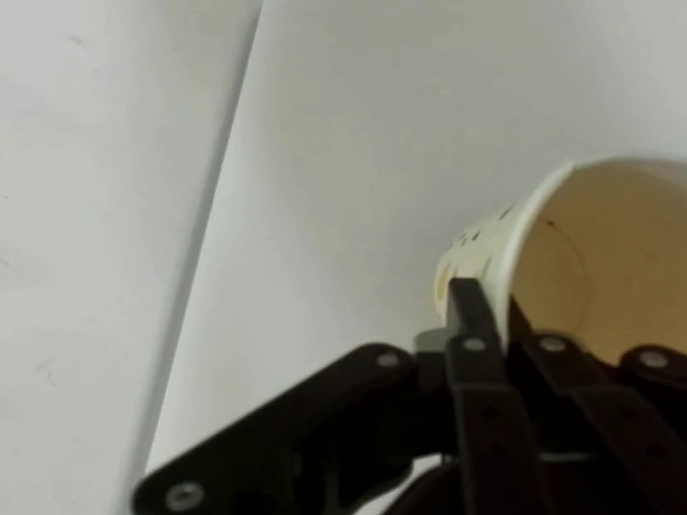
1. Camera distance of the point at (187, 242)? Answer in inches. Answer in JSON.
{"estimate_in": 10.4}
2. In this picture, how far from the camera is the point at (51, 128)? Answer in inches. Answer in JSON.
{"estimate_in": 9.7}
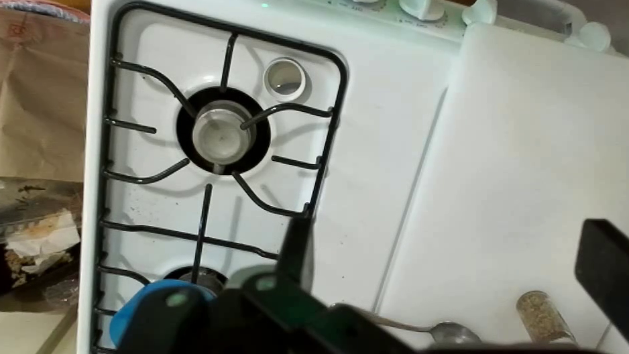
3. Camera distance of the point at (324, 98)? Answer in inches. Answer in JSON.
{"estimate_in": 20.3}
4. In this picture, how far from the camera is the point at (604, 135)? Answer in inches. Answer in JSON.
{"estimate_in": 19.6}
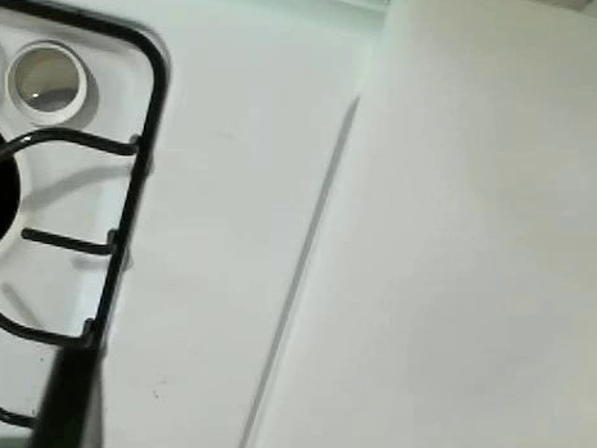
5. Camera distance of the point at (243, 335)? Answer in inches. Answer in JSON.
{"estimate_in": 22.0}
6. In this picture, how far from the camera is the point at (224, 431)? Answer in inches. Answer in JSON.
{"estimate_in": 22.8}
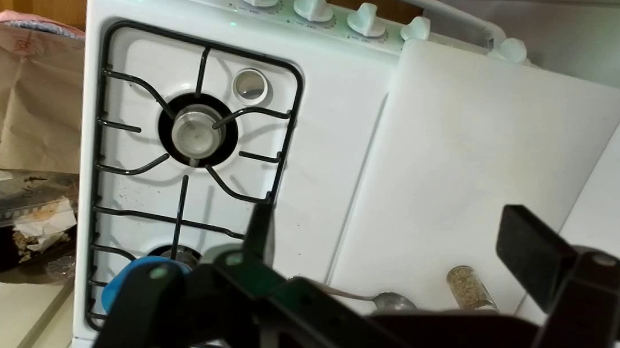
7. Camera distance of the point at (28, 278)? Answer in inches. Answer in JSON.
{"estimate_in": 29.2}
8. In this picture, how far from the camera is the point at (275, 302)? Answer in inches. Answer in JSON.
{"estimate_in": 3.5}
